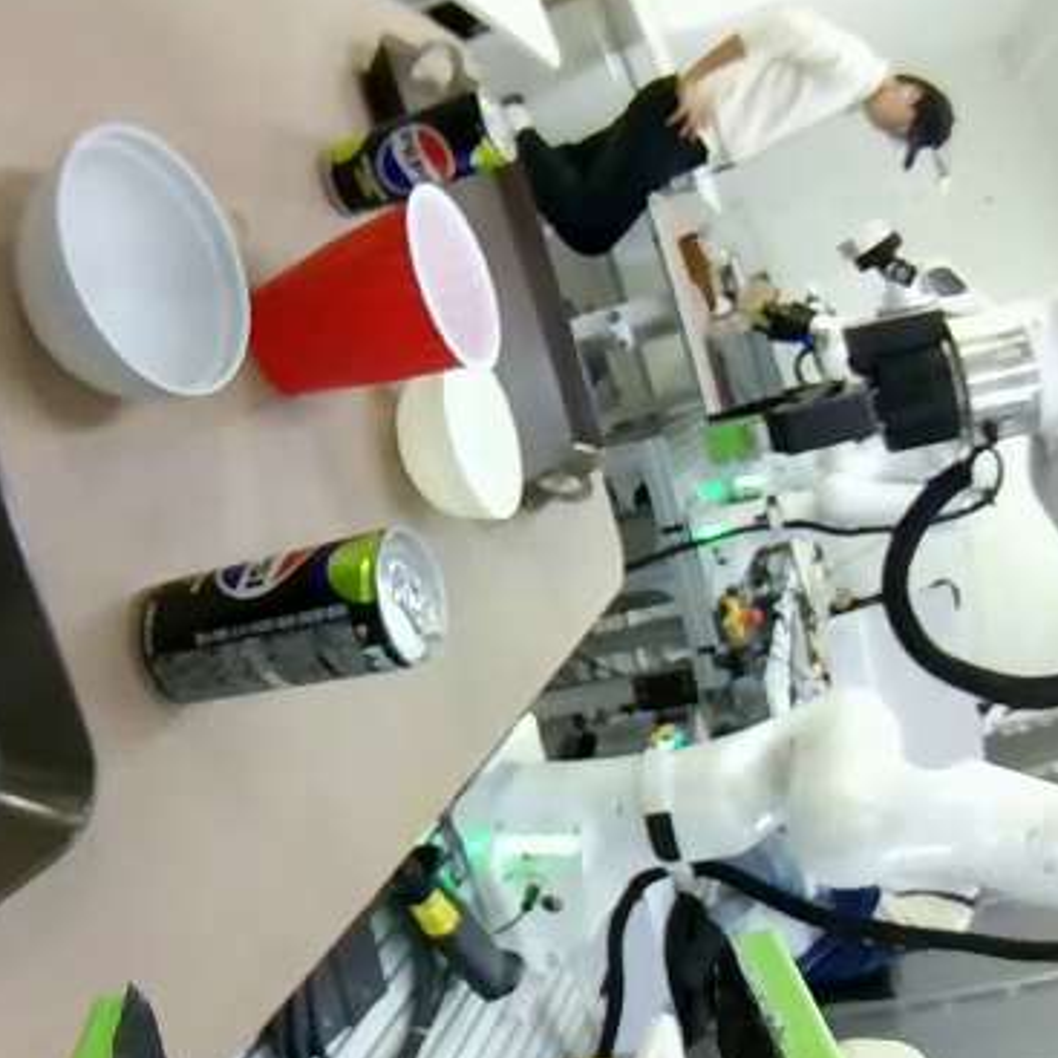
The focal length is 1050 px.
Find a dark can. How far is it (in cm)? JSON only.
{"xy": [356, 606], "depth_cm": 37.4}
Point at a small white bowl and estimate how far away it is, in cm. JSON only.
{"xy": [125, 255], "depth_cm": 43.7}
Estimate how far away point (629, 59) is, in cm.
326.2
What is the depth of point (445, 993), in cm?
95.8
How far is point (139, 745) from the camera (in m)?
0.430
